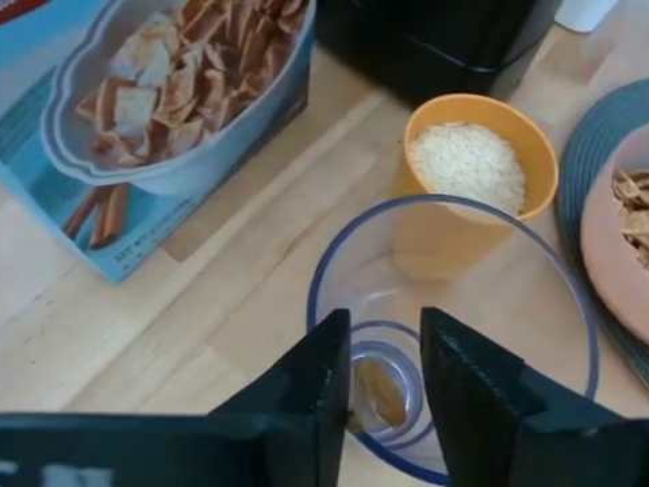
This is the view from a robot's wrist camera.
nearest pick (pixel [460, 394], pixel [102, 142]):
pixel [460, 394]
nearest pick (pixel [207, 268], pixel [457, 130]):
pixel [457, 130]
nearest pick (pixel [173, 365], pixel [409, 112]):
pixel [173, 365]
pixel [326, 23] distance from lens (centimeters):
35.8
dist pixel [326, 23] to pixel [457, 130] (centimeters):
18.4
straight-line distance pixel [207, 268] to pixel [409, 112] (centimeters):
20.2
